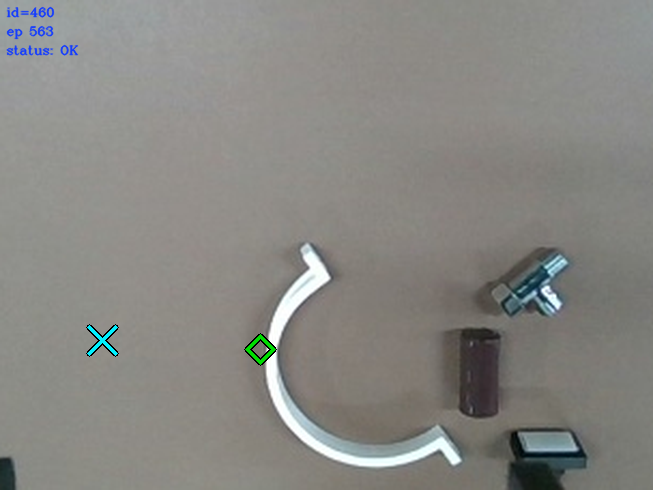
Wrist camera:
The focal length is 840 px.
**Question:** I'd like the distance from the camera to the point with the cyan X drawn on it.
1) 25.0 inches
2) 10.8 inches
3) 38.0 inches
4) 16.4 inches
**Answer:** 1

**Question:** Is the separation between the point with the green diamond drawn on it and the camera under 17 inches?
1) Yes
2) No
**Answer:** 2

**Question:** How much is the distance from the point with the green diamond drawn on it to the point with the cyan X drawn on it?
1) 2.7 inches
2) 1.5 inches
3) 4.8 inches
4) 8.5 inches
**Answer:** 3

